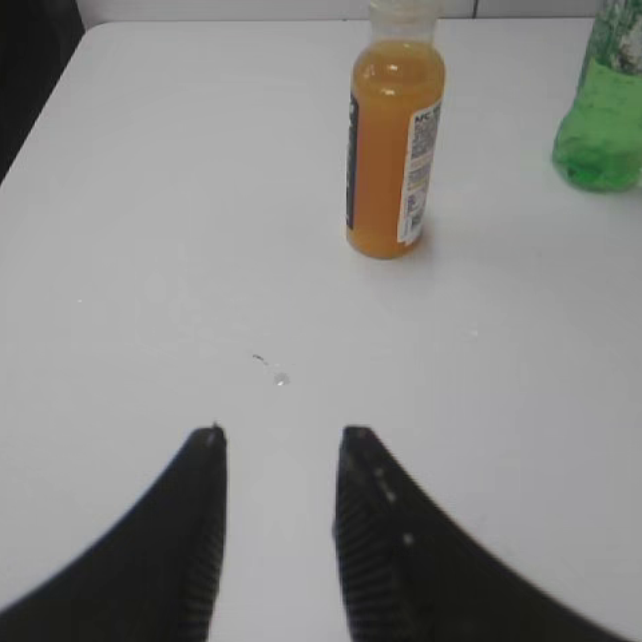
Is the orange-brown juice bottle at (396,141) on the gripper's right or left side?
right
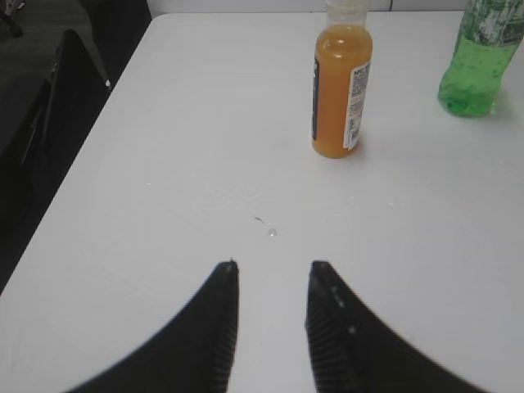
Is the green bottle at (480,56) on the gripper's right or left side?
right
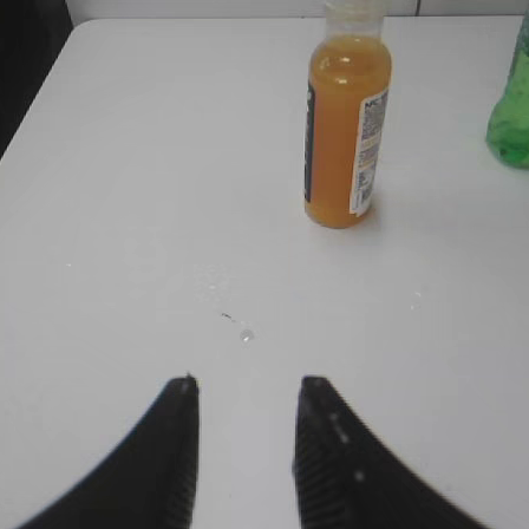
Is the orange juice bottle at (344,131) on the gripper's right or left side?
right
